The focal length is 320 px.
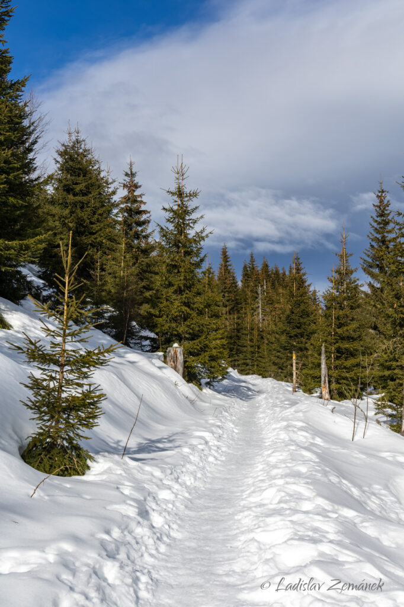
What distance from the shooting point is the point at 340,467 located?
7449 millimetres

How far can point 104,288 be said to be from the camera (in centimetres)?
1803

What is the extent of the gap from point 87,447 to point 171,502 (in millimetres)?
2086

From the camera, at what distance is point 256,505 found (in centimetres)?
530

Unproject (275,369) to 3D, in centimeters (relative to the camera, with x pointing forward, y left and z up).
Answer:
(3703, -849, -767)

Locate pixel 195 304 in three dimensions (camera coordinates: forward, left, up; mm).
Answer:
(17328, 338, -80)

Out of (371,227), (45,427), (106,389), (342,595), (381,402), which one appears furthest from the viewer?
(371,227)

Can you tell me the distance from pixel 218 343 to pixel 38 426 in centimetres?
1230

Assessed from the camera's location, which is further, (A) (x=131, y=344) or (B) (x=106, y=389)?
(A) (x=131, y=344)

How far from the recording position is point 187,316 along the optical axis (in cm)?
1780

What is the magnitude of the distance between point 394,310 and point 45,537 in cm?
1545

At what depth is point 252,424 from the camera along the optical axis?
13.1 meters

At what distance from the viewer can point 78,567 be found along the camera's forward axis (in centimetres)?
301

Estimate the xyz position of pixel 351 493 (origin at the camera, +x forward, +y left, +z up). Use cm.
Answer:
(616, -289, -367)

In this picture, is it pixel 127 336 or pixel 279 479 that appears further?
pixel 127 336

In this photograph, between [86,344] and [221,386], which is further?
[221,386]

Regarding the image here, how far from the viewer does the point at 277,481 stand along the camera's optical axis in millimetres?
6145

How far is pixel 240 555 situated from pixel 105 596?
5.80ft

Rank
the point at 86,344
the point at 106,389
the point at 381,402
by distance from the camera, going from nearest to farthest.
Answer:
the point at 106,389 < the point at 86,344 < the point at 381,402

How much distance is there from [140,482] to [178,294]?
12.7m

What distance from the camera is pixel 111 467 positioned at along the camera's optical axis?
5.79 metres

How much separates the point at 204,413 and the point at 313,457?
700 centimetres

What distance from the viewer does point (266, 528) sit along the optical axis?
14.5 feet
